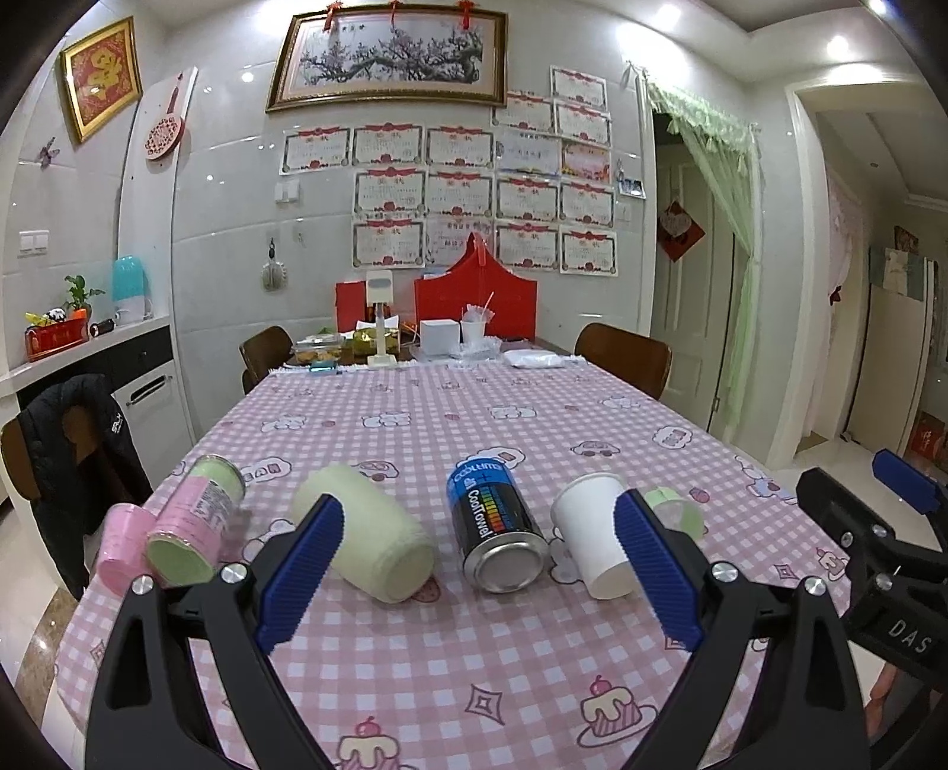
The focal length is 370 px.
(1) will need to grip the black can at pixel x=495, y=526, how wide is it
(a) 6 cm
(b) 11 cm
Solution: a
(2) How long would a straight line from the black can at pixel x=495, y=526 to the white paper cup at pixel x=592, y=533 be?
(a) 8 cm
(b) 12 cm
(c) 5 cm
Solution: a
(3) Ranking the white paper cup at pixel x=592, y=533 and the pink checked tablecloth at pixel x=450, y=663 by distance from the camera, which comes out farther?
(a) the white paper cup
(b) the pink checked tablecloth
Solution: a
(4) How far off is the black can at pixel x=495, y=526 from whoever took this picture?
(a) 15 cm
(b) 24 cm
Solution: b
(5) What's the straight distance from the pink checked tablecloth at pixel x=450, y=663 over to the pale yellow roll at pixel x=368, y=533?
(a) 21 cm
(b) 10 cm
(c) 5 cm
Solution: b
